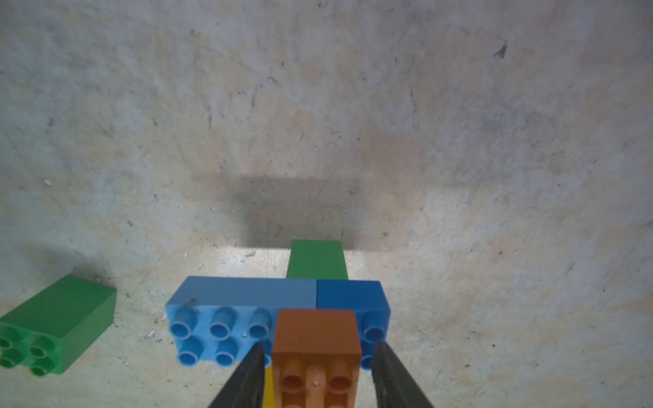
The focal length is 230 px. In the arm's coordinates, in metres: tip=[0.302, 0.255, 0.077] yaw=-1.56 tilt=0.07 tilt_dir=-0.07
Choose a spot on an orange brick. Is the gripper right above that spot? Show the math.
Orange brick: at (316, 349)
Spot straight below the gripper: (324, 347)
Offset right in the picture ≈ -0.003 m
Offset up in the picture ≈ 0.014 m
Picture right, in the arm's axes = (cos(yaw), sin(yaw)) = (cos(-1.56), sin(-1.56)) = (0.011, -1.000)
Picture up, in the arm's axes = (-sin(yaw), cos(yaw)) = (1.000, 0.011)
Move = offset right × picture right + offset up × picture up = -0.003 × (0.011, -1.000) + 0.014 × (1.000, 0.011) = (0.014, 0.003) m
Goal = tip + move = (0.302, 0.255) + (0.014, 0.003) = (0.316, 0.258) m
Length of the move = √(0.014² + 0.003²) = 0.014 m
Lined up (within 0.02 m)? 0.014 < 0.02, so yes
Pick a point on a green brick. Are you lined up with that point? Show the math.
Green brick: at (85, 302)
Spot straight below the gripper: (324, 347)
Offset right in the picture ≈ -0.155 m
Offset up in the picture ≈ -0.023 m (measured in the arm's xy plane; from this camera angle, the point appears above the landing spot)
Picture right, in the arm's axes = (cos(yaw), sin(yaw)) = (cos(-1.56), sin(-1.56)) = (0.011, -1.000)
Picture up, in the arm's axes = (-sin(yaw), cos(yaw)) = (1.000, 0.011)
Move = offset right × picture right + offset up × picture up = -0.155 × (0.011, -1.000) + (-0.023) × (1.000, 0.011) = (-0.025, 0.155) m
Goal = tip + move = (0.302, 0.255) + (-0.025, 0.155) = (0.277, 0.410) m
Length of the move = √((-0.025)² + 0.155²) = 0.157 m
Lined up (within 0.02 m)? 0.157 ≥ 0.02, so no
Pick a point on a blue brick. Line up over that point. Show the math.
Blue brick: at (223, 312)
Spot straight below the gripper: (324, 347)
Offset right in the picture ≈ -0.042 m
Offset up in the picture ≈ 0.011 m
Picture right, in the arm's axes = (cos(yaw), sin(yaw)) = (cos(-1.56), sin(-1.56)) = (0.011, -1.000)
Picture up, in the arm's axes = (-sin(yaw), cos(yaw)) = (1.000, 0.011)
Move = offset right × picture right + offset up × picture up = -0.042 × (0.011, -1.000) + 0.011 × (1.000, 0.011) = (0.011, 0.042) m
Goal = tip + move = (0.302, 0.255) + (0.011, 0.042) = (0.313, 0.297) m
Length of the move = √(0.011² + 0.042²) = 0.043 m
Lined up to begin with (within 0.02 m)? 0.043 ≥ 0.02, so no
